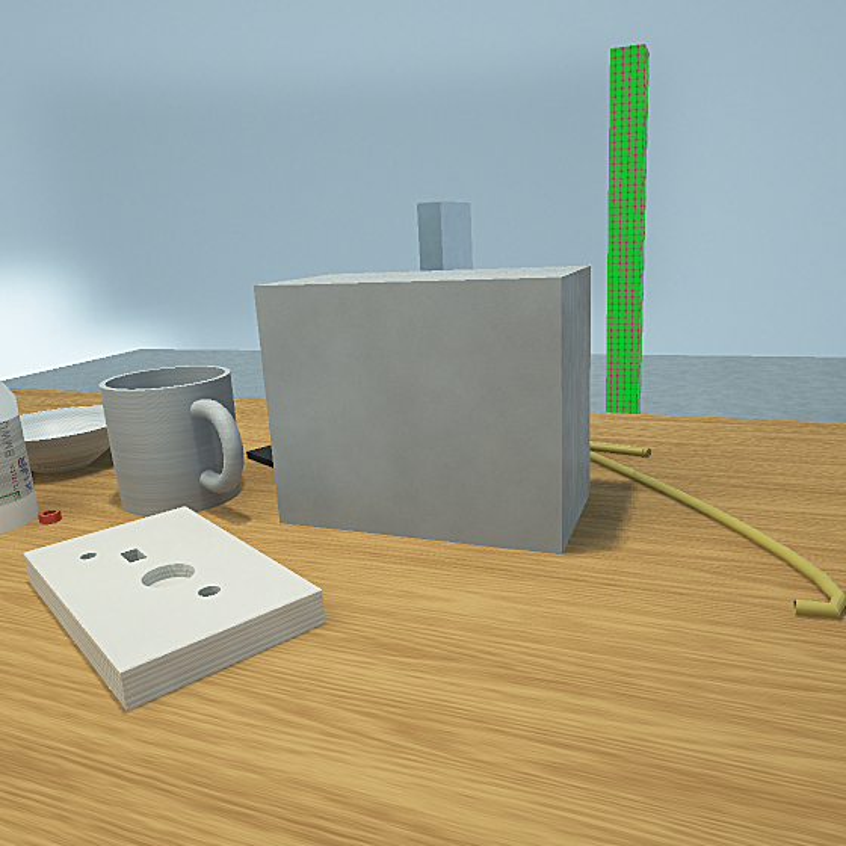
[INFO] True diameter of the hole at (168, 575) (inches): 0.8
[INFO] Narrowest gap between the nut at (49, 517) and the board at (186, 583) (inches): 2.7
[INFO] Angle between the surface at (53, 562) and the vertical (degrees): 90
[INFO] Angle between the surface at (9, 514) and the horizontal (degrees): 90
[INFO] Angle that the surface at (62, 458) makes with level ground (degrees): 43
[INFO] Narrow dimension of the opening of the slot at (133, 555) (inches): 0.3
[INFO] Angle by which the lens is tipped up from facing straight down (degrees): 75
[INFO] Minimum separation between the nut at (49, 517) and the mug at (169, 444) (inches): 1.2
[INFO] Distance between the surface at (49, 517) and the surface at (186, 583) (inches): 6.1
